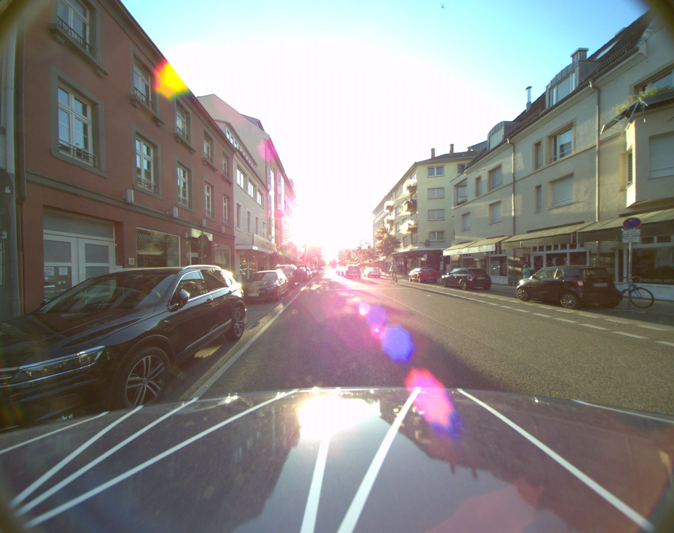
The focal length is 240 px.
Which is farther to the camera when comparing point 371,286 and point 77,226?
point 371,286

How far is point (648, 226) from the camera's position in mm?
8847

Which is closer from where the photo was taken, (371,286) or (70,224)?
(70,224)

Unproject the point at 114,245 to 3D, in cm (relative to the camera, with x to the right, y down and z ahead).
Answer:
(-720, -77, 762)

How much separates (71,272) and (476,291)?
18.0 m

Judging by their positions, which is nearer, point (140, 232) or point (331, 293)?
point (140, 232)

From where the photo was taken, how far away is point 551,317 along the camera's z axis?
7687 mm

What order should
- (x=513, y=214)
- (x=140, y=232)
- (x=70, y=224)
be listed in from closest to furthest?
1. (x=70, y=224)
2. (x=140, y=232)
3. (x=513, y=214)

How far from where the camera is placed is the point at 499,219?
1858 centimetres

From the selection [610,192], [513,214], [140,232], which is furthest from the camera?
[513,214]

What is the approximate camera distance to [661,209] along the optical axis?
9.45 metres

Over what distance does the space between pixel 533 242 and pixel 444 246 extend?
66.0 feet

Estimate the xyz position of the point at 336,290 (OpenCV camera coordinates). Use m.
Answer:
(-0.12, 1.42, 15.80)

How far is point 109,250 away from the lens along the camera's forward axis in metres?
7.54

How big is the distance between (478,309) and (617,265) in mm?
8354

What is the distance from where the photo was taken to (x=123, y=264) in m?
7.69

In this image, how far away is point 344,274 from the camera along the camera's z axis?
31.5 m

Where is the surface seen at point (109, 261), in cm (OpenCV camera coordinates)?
(-731, -23, 757)

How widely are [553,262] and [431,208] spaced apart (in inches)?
834

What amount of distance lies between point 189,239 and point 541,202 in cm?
2047

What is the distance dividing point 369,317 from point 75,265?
27.7 ft

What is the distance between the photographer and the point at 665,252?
9617 mm

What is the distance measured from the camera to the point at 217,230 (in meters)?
14.3
